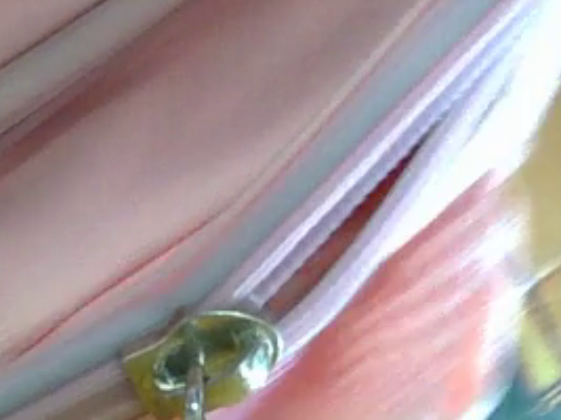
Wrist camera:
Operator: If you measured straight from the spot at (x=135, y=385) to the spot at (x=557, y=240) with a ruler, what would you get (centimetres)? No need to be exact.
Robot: ~13 cm.
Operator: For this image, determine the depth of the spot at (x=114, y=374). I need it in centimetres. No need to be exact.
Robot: ~8 cm.
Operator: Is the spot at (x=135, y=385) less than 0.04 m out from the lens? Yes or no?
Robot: No.
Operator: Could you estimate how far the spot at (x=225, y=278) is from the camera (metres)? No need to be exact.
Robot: ~0.09 m.
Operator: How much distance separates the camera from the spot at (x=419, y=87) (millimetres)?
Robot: ~96 mm.
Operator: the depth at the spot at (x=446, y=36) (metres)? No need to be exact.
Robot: ~0.10 m.
